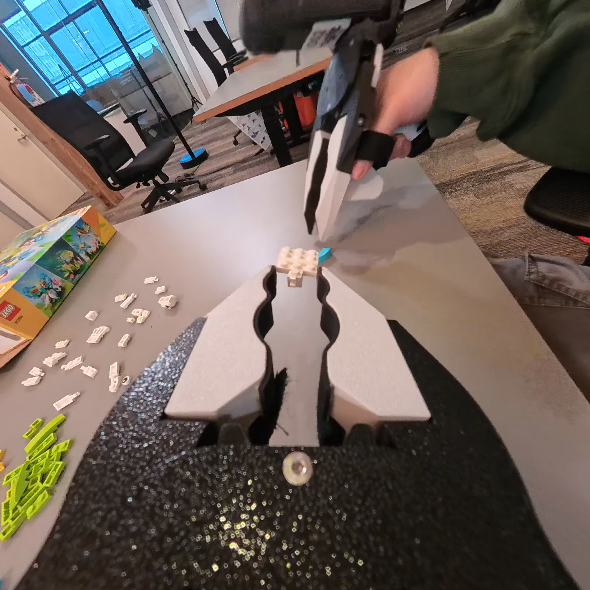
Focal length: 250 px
Can you tell me whether pixel x=4, y=193 or pixel x=211, y=350 is closer to the camera? -> pixel x=211, y=350
Can you tell me whether pixel x=475, y=176 or pixel x=405, y=276 is closer to the camera? -> pixel x=405, y=276
Can you tell me whether pixel x=546, y=520 or pixel x=140, y=17 is closer to the camera? -> pixel x=546, y=520
Tell me the distance between pixel x=140, y=17 and pixel x=546, y=520. -> 708.5 cm
From the camera's point of view, is pixel x=238, y=227 more than 62 cm away? Reply YES or NO. -> NO
Could you tell me how far apart pixel x=475, y=176 and pixel x=211, y=350 really are? -> 171.1 cm
In three-dimensional space, how far apart are pixel x=405, y=276 and pixel x=238, y=227? -> 24.5 cm
